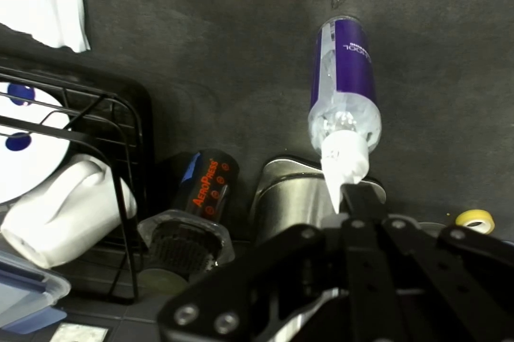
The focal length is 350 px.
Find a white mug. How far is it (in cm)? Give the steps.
Position in the image: (70, 209)
Edge pixels: (41, 183), (92, 246)
Span in pixels = sqrt((92 - 41)^2 + (246 - 183)^2) = 81 px
Real span ≈ 8.0 cm
Depth = focal length * real span / span in pixels = 350 * 8.0 / 81 = 34.6 cm
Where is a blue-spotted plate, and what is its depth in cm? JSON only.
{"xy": [29, 171], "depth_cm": 33.3}
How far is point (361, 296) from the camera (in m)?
0.08
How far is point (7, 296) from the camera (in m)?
0.36
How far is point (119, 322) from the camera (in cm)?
47.8
